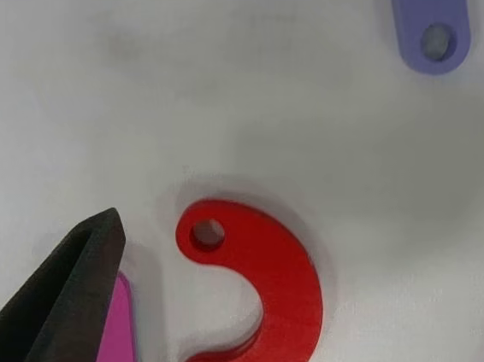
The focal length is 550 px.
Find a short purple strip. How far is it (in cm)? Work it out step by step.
Pixel: (427, 6)
Opposite edges: (394, 13), (467, 3)
Size in pixels = √((467 - 394)² + (13 - 3)²) = 74 px
True size ≈ 1.9 cm
Distance from the camera = focal length · true size / size in pixels = 550 · 1.9 / 74 = 14.1 cm
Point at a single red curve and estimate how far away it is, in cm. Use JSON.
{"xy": [293, 304], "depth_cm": 16.8}
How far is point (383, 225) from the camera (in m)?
0.17
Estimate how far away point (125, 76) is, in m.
0.15
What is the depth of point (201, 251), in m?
0.16
